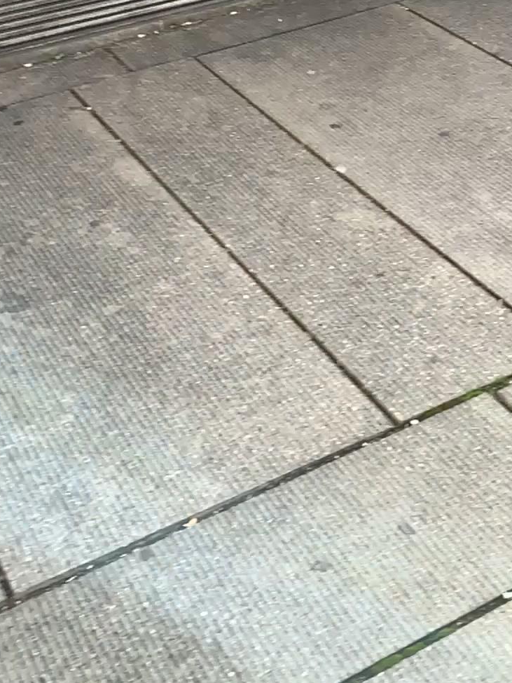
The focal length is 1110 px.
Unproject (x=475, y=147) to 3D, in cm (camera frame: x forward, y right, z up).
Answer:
(284, 57, 50)

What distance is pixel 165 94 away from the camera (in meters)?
3.14

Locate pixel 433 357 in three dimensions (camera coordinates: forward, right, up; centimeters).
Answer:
(220, 35, -3)

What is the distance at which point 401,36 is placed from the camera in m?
3.39

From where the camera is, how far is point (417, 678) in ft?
5.37

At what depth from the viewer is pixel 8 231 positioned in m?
2.63

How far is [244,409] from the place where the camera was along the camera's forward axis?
2.11 metres

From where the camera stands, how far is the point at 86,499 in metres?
1.94

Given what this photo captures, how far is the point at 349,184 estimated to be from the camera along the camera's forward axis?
272 cm

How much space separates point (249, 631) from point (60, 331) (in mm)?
853

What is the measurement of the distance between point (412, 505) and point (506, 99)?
1545 millimetres

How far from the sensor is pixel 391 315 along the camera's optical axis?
2.31m

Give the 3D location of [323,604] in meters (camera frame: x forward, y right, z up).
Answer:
(1.75, 0.11, -0.41)

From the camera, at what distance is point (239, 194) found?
2.71 metres
